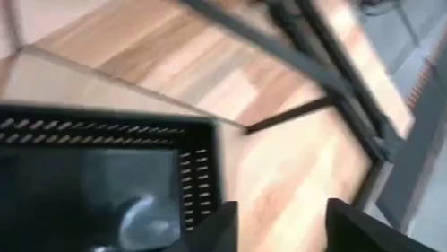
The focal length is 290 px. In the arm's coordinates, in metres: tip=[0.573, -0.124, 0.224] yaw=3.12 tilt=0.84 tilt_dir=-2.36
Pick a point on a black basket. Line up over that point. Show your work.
Black basket: at (89, 197)
Going straight down, the gripper lands at: (126, 218)
Error right in the picture ≈ -0.033 m
Error up in the picture ≈ 0.017 m
Picture right, in the arm's axes = (cos(yaw), sin(yaw)) = (cos(3.12), sin(3.12)) = (-1.000, 0.022)
Picture up, in the arm's axes = (-sin(yaw), cos(yaw)) = (-0.022, -1.000)
Move = error right × picture right + error up × picture up = -0.033 × (-1.000, 0.022) + 0.017 × (-0.022, -1.000) = (0.033, -0.018) m
New position = tip + move = (0.573, -0.124) + (0.033, -0.018) = (0.606, -0.142) m
Distance to move = √(0.033² + (-0.018)²) = 0.038 m
Lined up before moving (within 0.02 m)? 0.038 ≥ 0.02, so no
